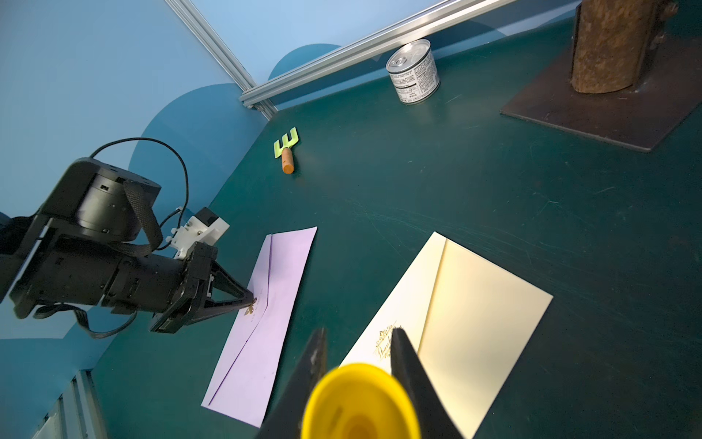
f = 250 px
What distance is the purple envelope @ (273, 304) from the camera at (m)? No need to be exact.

0.34 m.

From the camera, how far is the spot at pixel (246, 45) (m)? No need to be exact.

0.67 m.

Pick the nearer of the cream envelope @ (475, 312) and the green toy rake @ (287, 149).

The cream envelope.

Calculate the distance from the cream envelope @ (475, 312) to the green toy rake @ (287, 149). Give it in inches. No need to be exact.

19 in.

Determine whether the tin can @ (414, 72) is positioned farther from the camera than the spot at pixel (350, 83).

No.

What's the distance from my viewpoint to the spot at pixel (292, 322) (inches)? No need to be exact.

12 in.

